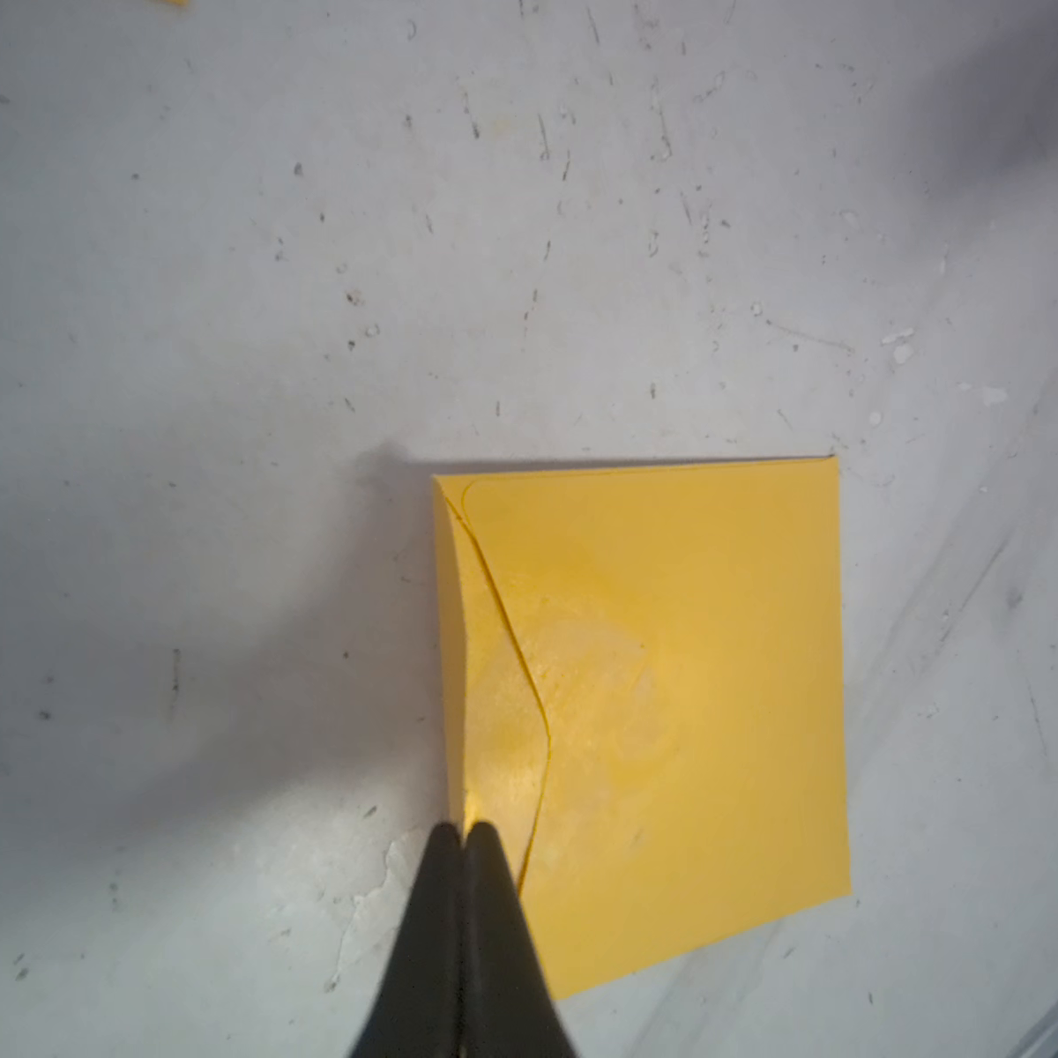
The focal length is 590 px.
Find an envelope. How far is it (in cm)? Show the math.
Location: (690, 686)
Endpoints: (636, 467), (656, 962)
Span in the image = sqrt((656 - 636)**2 + (962 - 467)**2) = 495 px
Real span ~ 11.3 cm
Distance from the camera = focal length * real span / span in the image = 590 * 11.3 / 495 = 13.5 cm
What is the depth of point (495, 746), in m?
0.128
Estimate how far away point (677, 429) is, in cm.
14.2
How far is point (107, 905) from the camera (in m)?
0.116
